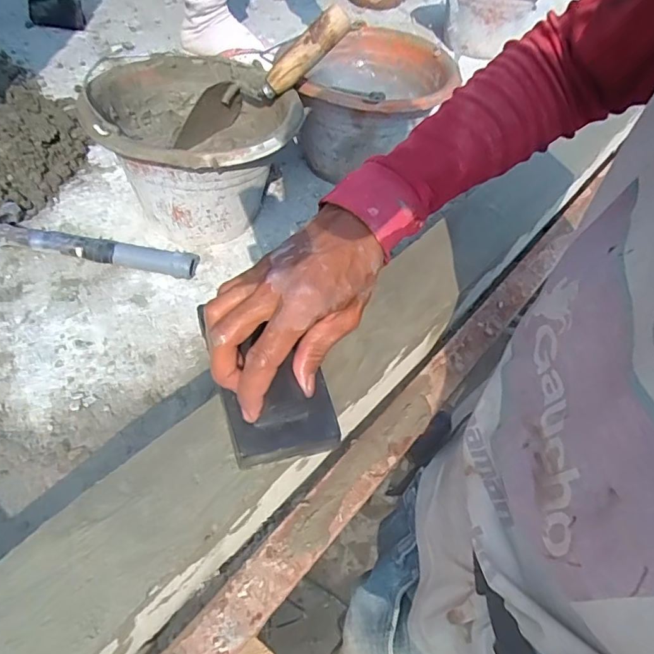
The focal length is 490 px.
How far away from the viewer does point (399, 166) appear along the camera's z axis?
0.36 metres

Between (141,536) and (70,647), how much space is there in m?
0.06

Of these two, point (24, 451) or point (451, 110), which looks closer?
point (451, 110)

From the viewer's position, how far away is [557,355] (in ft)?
1.06

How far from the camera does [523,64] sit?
1.236ft

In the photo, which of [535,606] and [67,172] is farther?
[67,172]

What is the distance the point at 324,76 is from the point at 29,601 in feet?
2.54

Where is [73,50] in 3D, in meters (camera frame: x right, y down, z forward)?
(-0.527, -0.575, 0.972)

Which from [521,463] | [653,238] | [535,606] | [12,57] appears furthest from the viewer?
[12,57]

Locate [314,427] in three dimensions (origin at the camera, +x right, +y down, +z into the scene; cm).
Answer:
(-1.0, 6.9, 33.9)

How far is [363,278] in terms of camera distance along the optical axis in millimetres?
337

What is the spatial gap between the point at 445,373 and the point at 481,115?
9.06 inches

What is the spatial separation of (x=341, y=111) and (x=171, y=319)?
354mm

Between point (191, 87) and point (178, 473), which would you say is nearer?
point (178, 473)

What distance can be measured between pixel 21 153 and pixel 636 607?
2.687ft

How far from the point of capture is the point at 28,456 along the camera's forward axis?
42.5 centimetres

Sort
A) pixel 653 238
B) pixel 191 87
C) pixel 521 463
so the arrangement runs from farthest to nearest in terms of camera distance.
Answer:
1. pixel 191 87
2. pixel 521 463
3. pixel 653 238

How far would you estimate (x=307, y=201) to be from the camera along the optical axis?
730mm

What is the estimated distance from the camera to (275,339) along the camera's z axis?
31.0cm

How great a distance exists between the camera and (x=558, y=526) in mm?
283

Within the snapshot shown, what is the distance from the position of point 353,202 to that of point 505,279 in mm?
300

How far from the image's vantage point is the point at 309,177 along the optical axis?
76.8 centimetres

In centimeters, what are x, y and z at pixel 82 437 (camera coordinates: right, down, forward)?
(-22.7, 10.2, 44.2)
